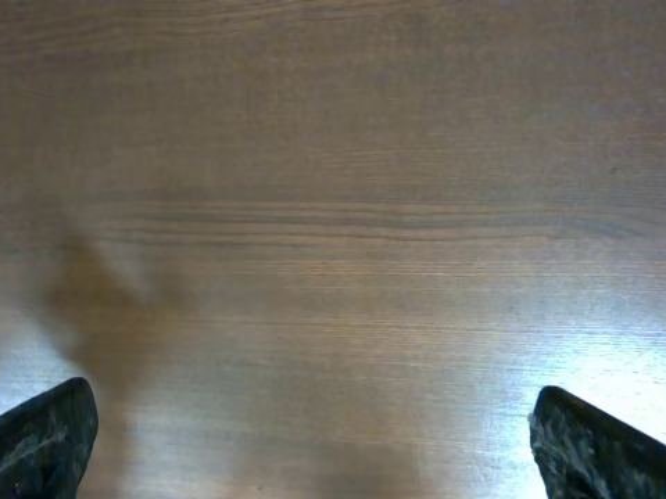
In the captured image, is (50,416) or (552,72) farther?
(552,72)

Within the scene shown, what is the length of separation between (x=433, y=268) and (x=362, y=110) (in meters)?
0.13

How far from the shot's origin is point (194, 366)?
40.8 cm

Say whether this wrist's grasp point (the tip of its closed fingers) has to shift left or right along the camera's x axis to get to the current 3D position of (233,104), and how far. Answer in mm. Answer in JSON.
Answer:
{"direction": "left", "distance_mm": 76}

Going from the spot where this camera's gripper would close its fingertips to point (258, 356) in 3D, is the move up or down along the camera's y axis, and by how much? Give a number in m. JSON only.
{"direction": "down", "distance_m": 0.060}

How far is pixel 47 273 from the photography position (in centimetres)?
41.4

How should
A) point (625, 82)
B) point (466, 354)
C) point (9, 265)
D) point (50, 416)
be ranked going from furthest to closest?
point (9, 265) → point (466, 354) → point (625, 82) → point (50, 416)

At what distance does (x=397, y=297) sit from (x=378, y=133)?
0.426 feet

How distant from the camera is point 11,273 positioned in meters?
0.42

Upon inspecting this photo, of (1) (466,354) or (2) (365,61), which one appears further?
(1) (466,354)

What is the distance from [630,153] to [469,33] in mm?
141

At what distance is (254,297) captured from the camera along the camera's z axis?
385 mm

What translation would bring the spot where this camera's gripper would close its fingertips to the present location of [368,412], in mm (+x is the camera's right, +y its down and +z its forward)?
(34, 106, 294)

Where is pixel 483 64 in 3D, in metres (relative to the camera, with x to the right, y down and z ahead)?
(0.108, -0.133, 0.324)

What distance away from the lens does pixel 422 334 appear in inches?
14.53

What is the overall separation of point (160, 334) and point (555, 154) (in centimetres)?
35.9

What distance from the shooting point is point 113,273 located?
15.85 inches

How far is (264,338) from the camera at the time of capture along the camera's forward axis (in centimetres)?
39.1

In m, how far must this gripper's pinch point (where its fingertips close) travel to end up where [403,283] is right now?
0.28

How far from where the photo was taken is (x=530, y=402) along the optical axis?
0.37m

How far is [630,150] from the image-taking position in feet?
1.05

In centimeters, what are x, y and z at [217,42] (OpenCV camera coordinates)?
(-9.1, -16.3, 35.0)

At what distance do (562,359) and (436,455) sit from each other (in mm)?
132

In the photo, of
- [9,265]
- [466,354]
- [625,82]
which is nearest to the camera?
[625,82]

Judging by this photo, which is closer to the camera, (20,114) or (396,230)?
(396,230)

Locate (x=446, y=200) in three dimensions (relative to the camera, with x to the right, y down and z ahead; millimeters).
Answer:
(86, -37, 346)

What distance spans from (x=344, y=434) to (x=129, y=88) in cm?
34.9
